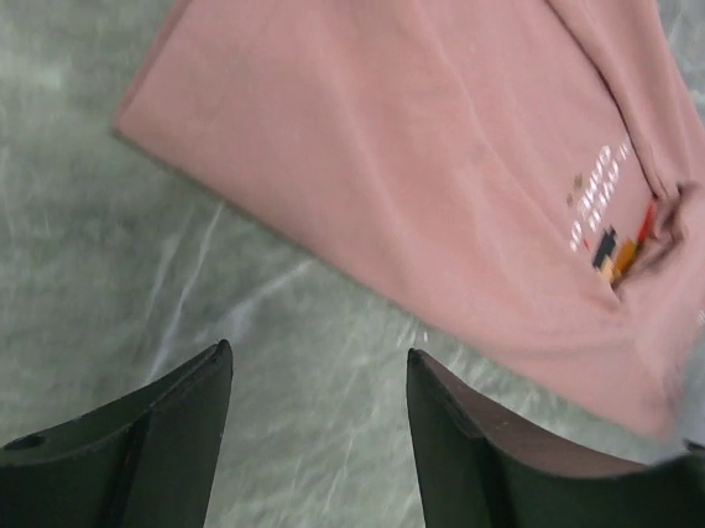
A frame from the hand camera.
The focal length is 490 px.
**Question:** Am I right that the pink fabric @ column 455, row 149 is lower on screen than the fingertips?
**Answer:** No

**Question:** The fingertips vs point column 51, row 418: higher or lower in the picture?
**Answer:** Higher

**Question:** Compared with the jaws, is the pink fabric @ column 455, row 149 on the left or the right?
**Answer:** Right

